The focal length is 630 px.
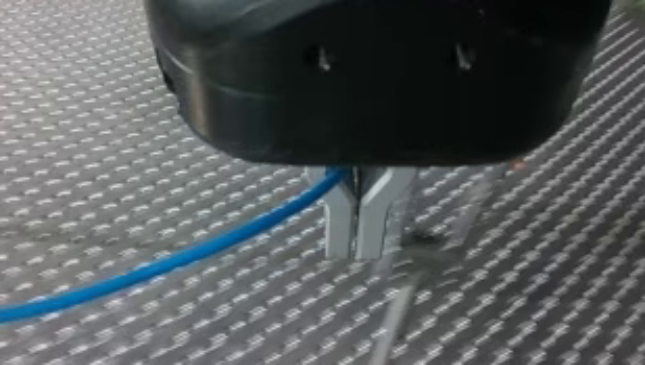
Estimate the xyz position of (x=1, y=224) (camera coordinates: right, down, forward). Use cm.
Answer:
(-19.8, 2.6, 38.6)

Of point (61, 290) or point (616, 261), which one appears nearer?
point (61, 290)

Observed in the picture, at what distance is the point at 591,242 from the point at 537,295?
75 millimetres

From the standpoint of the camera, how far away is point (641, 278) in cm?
42.4

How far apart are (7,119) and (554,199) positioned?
410 millimetres

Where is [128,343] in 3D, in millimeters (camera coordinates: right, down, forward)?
(-103, 85, 332)

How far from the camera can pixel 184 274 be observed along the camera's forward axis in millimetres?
374

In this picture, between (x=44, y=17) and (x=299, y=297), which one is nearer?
(x=299, y=297)

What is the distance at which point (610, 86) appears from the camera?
634 mm

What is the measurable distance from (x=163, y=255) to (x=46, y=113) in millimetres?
178

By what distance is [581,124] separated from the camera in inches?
22.49

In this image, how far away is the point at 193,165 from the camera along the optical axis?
455 mm

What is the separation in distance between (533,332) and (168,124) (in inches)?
11.82

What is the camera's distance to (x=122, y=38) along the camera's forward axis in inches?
22.96

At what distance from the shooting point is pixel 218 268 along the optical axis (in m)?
0.382

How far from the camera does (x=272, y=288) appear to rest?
0.373m

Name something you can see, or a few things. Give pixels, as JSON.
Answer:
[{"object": "blue cable", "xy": [117, 282]}]

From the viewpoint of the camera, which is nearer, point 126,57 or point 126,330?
point 126,330
